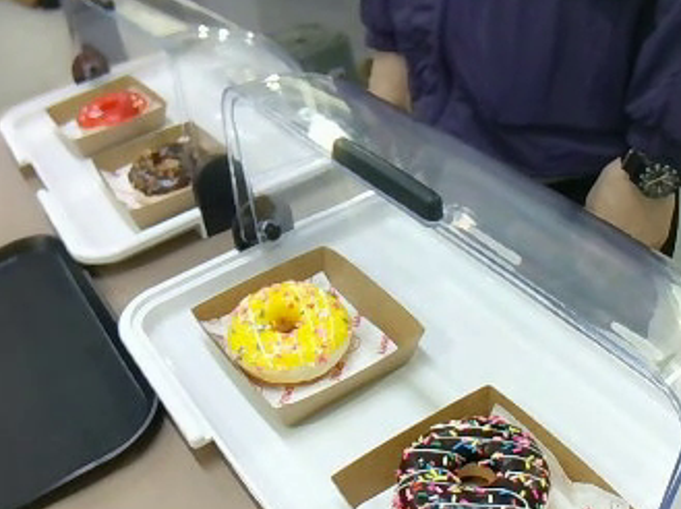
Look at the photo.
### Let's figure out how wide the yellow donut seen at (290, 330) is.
9.4 cm

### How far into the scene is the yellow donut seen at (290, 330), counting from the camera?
55.9 cm

